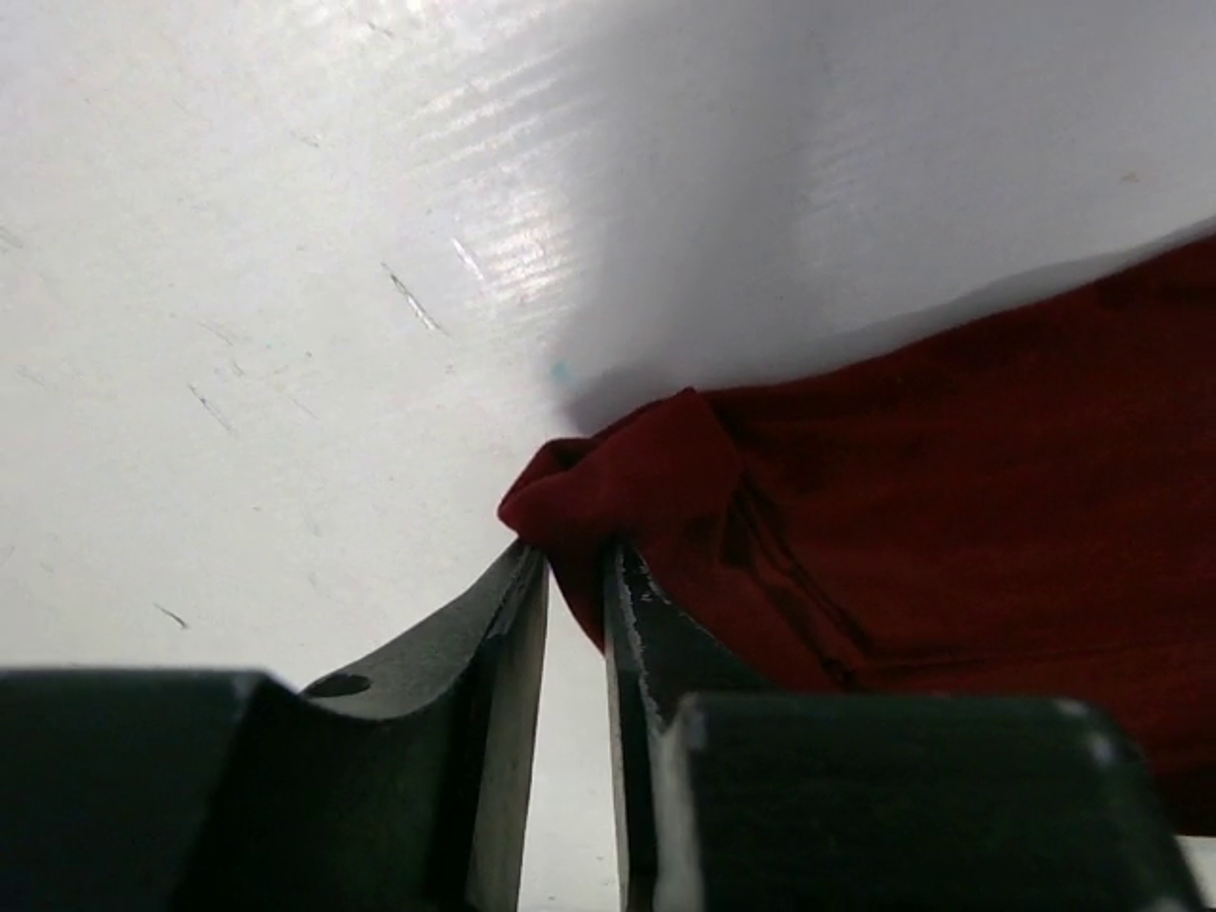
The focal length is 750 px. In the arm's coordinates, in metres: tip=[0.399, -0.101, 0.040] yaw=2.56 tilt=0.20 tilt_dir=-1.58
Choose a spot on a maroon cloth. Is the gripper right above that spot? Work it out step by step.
Maroon cloth: at (973, 512)
Where the gripper would land: (594, 454)
Offset right in the picture: about 0.083 m
Offset up in the picture: about -0.001 m
Picture right, in the arm's axes = (cos(yaw), sin(yaw)) = (cos(2.56), sin(2.56)) = (-0.836, 0.549)
Picture up, in the arm's axes = (-sin(yaw), cos(yaw)) = (-0.549, -0.836)
Move = offset right * picture right + offset up * picture up = 0.083 * (-0.836, 0.549) + (-0.001) * (-0.549, -0.836) = (-0.069, 0.046) m
Goal = tip + move = (0.399, -0.101) + (-0.069, 0.046) = (0.330, -0.055) m
Distance to move = sqrt((-0.069)^2 + 0.046^2) = 0.083 m
Lined up (within 0.02 m)? 0.083 >= 0.02, so no
